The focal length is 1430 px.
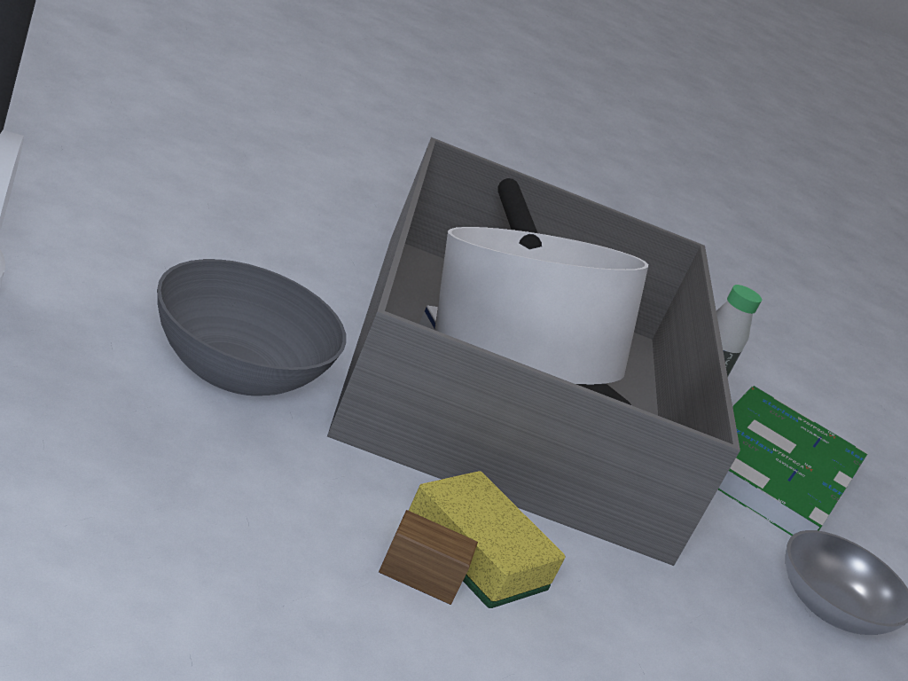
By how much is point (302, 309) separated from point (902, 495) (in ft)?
2.096

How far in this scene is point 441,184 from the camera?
1.450 meters

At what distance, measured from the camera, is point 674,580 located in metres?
1.143

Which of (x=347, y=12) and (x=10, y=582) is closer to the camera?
(x=10, y=582)

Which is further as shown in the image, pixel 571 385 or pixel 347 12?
pixel 347 12

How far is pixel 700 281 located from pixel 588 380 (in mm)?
296

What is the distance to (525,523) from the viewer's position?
3.503 feet

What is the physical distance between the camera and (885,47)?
3.413 m

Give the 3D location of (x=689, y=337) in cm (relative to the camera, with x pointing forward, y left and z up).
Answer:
(136.2, -22.4, 0.3)

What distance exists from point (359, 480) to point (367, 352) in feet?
0.323

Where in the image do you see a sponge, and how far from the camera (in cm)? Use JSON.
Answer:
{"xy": [498, 534], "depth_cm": 104.3}

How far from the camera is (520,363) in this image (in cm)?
109.2

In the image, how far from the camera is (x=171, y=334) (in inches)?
43.12

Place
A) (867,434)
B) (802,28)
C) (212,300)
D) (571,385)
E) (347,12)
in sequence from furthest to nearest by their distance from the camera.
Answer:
1. (802,28)
2. (347,12)
3. (867,434)
4. (212,300)
5. (571,385)

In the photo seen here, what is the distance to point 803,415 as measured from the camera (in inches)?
56.64

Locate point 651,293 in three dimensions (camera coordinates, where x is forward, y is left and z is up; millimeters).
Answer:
(1484, -205, 48)

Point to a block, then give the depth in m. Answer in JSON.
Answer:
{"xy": [428, 557], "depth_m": 0.997}

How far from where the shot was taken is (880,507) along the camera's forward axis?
1383 millimetres

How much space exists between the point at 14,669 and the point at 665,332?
821 mm
